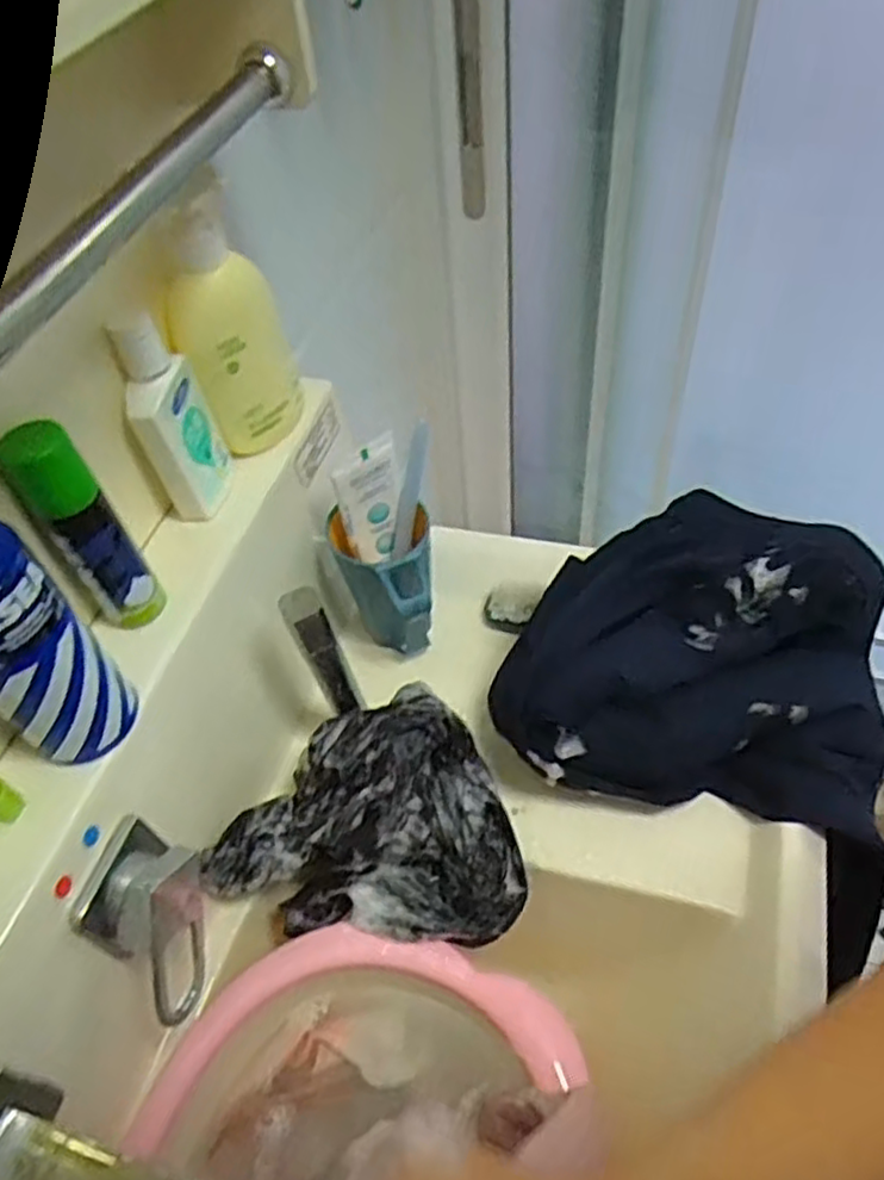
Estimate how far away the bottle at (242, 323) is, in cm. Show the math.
Edge pixels: (176, 223), (290, 434)
Physical span ≈ 14.7 cm
Span in the image = √((290 − 176)² + (434 − 223)²) = 240 px
Focal length ≈ 810 px
Depth = focal length × physical span ÷ span in the image = 810 × 14.7 ÷ 240 = 49.6 cm
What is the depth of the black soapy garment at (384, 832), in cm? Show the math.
Edge pixels: (198, 871), (526, 871)
Physical span ≈ 20.8 cm
Span in the image = 526 − 198 = 328 px
Depth = focal length × physical span ÷ span in the image = 810 × 20.8 ÷ 328 = 51.4 cm
